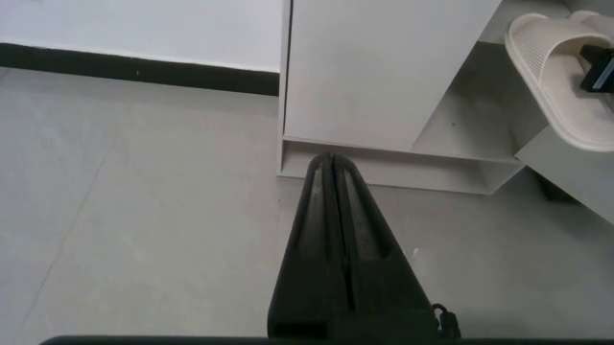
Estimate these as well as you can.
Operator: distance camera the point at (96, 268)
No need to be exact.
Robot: 19in
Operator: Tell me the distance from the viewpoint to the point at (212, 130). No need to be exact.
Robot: 25in
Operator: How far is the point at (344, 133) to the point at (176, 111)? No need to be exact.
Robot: 15in
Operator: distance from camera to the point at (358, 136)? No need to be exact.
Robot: 19in
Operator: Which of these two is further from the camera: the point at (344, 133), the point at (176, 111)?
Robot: the point at (176, 111)
